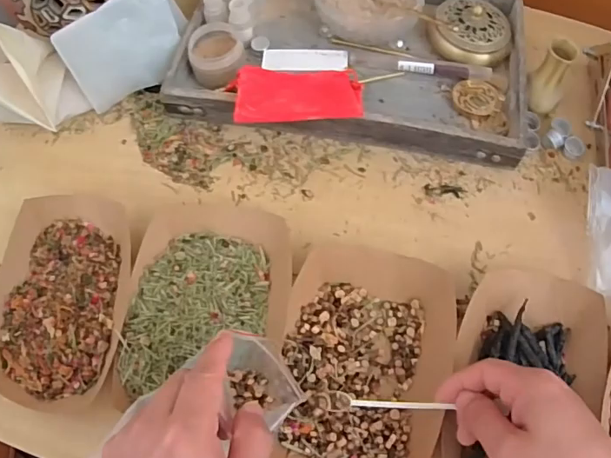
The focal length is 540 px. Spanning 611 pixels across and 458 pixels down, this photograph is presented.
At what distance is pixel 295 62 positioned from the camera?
1.486 feet

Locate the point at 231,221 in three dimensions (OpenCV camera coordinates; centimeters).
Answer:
(-5.9, -0.6, 42.3)

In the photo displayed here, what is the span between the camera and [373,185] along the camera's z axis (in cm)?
44.1

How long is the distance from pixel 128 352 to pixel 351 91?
0.27m

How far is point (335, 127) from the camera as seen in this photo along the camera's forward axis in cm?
43.9

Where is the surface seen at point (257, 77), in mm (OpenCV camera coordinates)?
(-40, -124, 427)

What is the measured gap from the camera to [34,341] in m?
0.37

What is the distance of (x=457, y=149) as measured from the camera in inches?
16.87

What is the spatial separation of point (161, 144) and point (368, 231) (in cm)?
19.6

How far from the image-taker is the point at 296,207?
0.43 m

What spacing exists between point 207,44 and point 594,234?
374mm

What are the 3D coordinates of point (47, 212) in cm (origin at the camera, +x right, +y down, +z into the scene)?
(-21.9, -1.5, 41.9)

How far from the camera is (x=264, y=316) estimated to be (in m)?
0.39

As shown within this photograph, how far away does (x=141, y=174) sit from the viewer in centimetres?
44.7

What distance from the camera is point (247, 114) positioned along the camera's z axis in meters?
0.39
